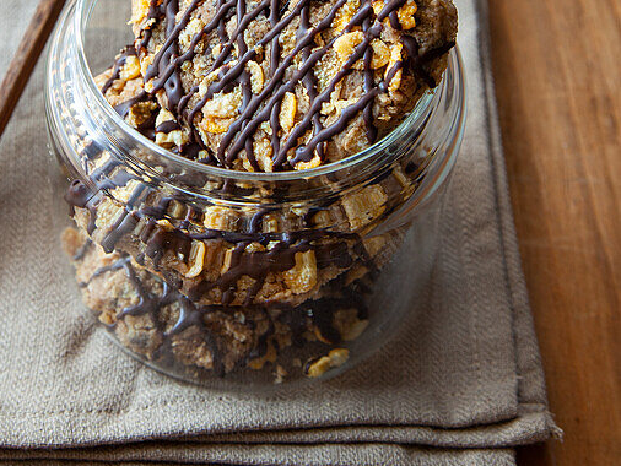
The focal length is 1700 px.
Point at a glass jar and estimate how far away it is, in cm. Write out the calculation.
Position in the image: (232, 227)
Edges: (46, 106), (403, 317)
Span in pixels = √((403 − 46)² + (317 − 106)²) = 415 px
Physical span ≈ 11.1 cm
Depth = focal length × physical span / span in pixels = 1700 × 11.1 / 415 = 45.5 cm
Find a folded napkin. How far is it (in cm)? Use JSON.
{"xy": [79, 383], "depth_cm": 47.2}
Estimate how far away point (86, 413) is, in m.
0.465
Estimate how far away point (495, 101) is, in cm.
52.7
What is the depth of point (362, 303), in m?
0.470
